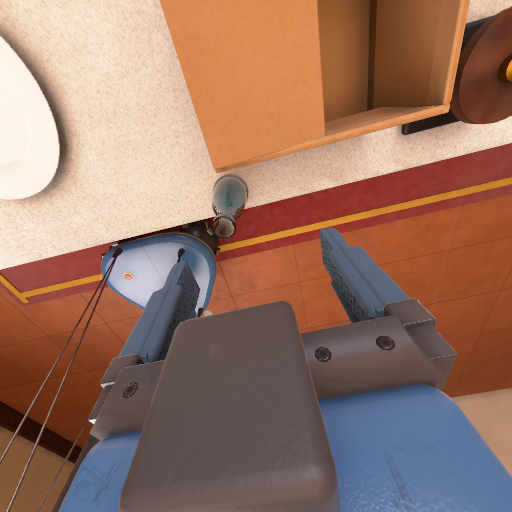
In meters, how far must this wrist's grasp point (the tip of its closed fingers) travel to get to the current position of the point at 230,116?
0.144

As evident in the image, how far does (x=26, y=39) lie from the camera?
28.6cm

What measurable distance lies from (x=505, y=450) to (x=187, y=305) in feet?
11.484

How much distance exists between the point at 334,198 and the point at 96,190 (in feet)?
3.509

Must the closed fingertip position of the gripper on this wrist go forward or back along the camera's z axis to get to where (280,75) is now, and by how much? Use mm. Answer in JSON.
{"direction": "forward", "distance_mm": 34}

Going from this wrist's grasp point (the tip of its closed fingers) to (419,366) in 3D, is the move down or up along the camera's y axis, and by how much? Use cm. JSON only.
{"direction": "down", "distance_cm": 2.4}

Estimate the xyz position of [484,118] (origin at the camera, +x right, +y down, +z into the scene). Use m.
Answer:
(0.286, -0.172, 0.272)

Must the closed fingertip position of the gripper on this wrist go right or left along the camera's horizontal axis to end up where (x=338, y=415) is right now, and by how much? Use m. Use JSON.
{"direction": "right", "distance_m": 0.019}

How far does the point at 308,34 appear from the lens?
0.594ft

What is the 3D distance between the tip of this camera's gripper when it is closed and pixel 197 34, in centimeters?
18.7

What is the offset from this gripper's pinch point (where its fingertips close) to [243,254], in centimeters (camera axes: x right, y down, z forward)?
(-7.6, -1.3, 116.5)

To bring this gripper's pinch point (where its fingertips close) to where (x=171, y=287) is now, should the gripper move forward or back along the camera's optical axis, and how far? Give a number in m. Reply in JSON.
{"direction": "back", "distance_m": 0.028}

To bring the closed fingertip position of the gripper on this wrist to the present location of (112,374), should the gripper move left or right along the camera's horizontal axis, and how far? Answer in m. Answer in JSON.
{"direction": "left", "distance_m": 0.056}

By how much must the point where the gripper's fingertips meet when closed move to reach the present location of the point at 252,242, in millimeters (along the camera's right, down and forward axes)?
(-20, -83, 1116)

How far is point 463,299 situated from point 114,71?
2285 mm

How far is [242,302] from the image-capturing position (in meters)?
1.550

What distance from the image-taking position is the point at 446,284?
155.0cm

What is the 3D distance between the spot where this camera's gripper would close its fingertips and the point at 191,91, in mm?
162

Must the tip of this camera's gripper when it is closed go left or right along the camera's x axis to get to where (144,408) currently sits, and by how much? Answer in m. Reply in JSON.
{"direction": "left", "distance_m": 0.032}

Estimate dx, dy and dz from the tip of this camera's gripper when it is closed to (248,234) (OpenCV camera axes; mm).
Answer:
(-43, -128, 1097)
